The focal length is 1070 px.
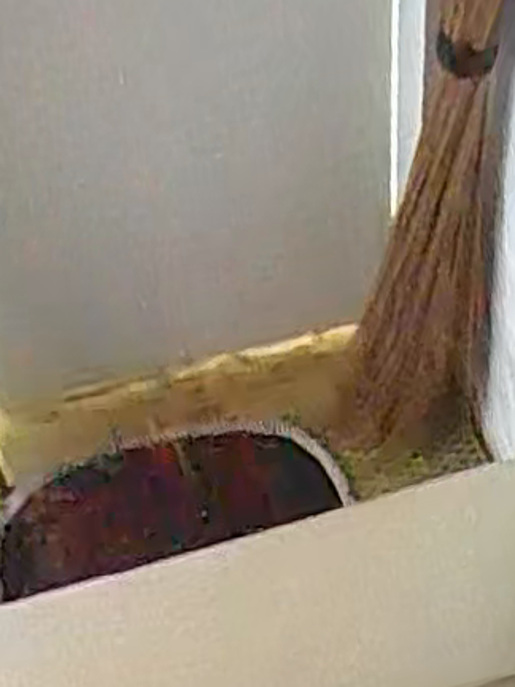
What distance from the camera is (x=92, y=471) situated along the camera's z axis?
148.0cm

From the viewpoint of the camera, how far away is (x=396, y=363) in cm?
148.1

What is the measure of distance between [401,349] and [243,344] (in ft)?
0.830

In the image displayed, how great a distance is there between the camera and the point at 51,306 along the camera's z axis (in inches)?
56.78

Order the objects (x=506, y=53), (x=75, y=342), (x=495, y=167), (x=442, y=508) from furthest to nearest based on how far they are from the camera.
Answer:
(x=75, y=342), (x=495, y=167), (x=506, y=53), (x=442, y=508)

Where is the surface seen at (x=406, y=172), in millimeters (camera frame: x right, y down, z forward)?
(175, -197, 1281)

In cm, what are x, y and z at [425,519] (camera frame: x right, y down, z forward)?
(7.6, 8.0, 47.9)

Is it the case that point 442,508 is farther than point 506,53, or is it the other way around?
point 506,53

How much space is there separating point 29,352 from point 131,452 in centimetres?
19.2

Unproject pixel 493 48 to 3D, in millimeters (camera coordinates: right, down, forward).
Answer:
(230, -283, 1074)

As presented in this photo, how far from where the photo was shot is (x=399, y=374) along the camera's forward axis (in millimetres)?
1488

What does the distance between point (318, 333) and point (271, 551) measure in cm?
110.2

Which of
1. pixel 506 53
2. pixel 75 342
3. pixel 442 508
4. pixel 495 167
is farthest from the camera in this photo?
pixel 75 342

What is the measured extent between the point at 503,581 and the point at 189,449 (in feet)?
3.424

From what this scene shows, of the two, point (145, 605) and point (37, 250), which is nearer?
point (145, 605)

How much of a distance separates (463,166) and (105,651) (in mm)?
877

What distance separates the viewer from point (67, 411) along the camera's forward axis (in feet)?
5.206

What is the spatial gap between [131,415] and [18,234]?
35.1 cm

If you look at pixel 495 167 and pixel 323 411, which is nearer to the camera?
pixel 495 167

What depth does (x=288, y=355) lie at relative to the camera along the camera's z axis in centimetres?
156.2

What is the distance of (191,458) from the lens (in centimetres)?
149.3

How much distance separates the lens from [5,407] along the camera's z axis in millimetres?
1584

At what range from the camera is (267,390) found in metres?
1.549
